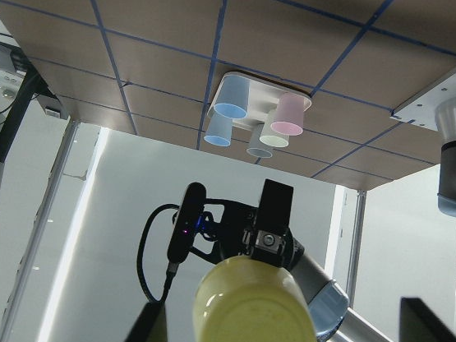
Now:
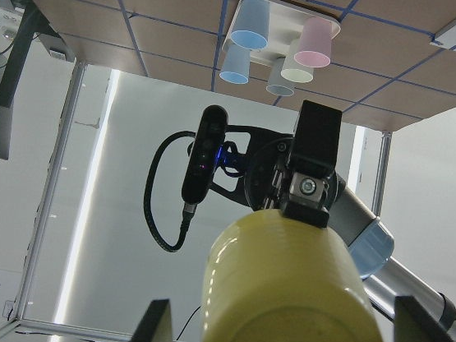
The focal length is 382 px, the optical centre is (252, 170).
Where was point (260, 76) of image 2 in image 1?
[241, 138]
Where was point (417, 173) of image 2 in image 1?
[397, 228]
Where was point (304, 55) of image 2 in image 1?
[279, 125]
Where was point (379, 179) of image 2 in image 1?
[355, 236]
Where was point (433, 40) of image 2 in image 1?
[392, 115]
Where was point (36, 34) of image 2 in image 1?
[35, 95]
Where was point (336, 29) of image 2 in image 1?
[308, 103]
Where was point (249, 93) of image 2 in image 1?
[231, 154]
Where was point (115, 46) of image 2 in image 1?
[108, 108]
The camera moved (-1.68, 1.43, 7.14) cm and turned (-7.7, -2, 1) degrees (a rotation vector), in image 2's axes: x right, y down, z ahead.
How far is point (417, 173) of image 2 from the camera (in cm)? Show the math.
Match in image 1: (397, 228)
Lens distortion: small
With the camera's turn undone = (397, 228) rotated by (7.7, 2, -1) degrees = (411, 174)
Disparity in x = 411 - 417 = -6 px, too small to triangulate
Estimated depth ≈ 276.2 cm
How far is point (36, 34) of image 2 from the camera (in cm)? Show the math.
Match in image 1: (35, 95)
Lens distortion: small
With the camera's turn undone = (35, 95) rotated by (7.7, 2, -1) degrees = (43, 46)
Disparity in y = 46 - 34 = 12 px
Pixels from centre = 46 - 170 = -124 px
Depth = (focal length * move down - pixels from centre * move ahead) / disparity = (382 * 1.43 - (-124) * 7.14) / 12 = (546.26 - (-885.36)) / 12 = 1431.62 / 12 = 119.3 cm
